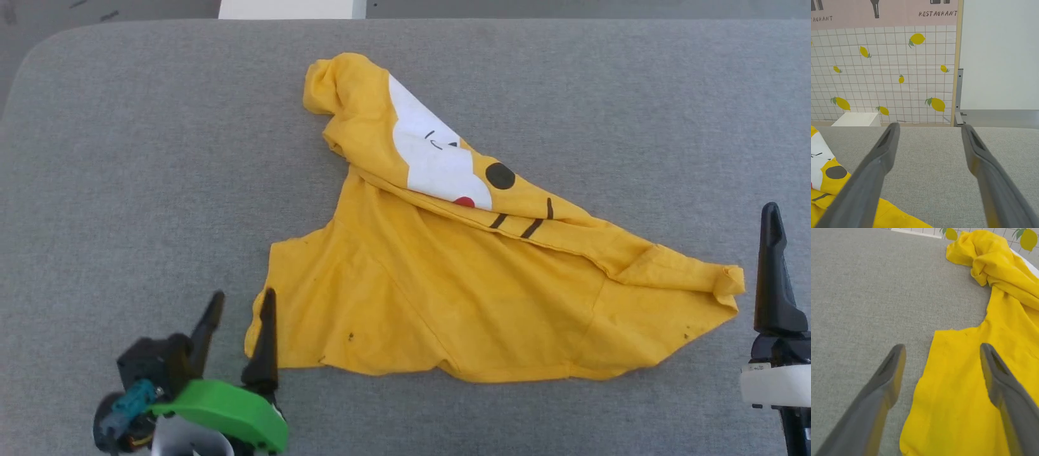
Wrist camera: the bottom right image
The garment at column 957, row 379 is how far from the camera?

16.6 centimeters

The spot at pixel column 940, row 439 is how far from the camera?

14.2 centimeters

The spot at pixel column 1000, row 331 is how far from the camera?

19.8 centimeters

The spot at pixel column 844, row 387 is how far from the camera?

16.5 centimeters

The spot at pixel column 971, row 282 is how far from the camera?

26.2 centimeters

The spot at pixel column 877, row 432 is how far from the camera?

7.0 centimeters

